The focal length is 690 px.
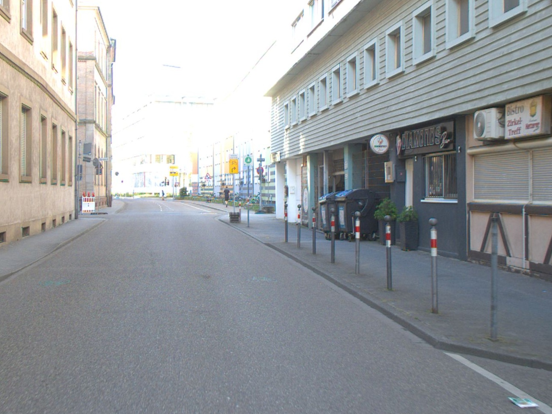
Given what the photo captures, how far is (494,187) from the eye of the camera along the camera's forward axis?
1370 cm

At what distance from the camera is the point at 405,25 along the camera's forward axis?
17022 millimetres

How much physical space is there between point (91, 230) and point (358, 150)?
11.1 m

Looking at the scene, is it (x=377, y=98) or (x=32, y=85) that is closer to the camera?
(x=377, y=98)

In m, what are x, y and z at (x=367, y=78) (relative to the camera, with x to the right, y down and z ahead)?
(2.62, -3.55, 19.98)

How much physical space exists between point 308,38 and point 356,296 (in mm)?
20293

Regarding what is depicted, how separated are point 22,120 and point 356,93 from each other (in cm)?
999

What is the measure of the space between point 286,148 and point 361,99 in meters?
12.5

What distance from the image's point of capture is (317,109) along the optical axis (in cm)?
2629

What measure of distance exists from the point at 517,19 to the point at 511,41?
41cm

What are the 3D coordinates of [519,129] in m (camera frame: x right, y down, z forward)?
(4.20, -1.28, 12.16)

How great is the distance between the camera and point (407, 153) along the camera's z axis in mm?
18543

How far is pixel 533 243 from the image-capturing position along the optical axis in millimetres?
12104

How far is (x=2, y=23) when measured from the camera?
17642 mm

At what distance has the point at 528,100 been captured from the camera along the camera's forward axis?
12.0 m

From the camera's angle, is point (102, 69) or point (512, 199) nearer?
point (512, 199)

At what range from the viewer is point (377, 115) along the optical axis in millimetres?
19240

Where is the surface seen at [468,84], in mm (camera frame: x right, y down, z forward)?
(3786, -2302, 13746)

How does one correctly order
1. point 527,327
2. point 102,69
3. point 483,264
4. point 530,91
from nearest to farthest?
point 527,327, point 530,91, point 483,264, point 102,69

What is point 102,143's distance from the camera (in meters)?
54.3

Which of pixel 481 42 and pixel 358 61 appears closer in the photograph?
pixel 481 42

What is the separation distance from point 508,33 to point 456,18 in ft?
7.87

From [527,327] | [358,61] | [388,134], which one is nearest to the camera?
[527,327]
